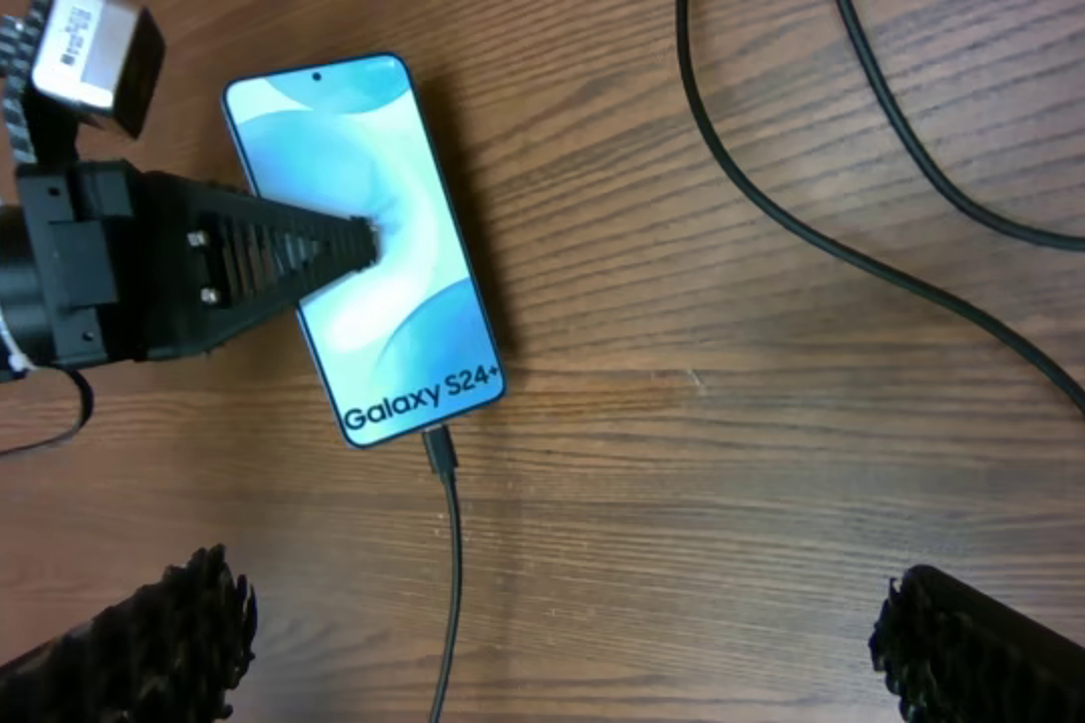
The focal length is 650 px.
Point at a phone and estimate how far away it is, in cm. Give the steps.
Position in the image: (326, 119)
Opposite edges: (308, 67), (428, 425)
Size in pixels = √((428 - 308)² + (425 - 67)²) = 378 px
Real size ≈ 15.4 cm
Distance from the camera = focal length × real size / size in pixels = 650 × 15.4 / 378 = 26.5 cm
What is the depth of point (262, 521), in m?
0.435
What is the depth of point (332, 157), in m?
0.266
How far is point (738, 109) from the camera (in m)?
0.259
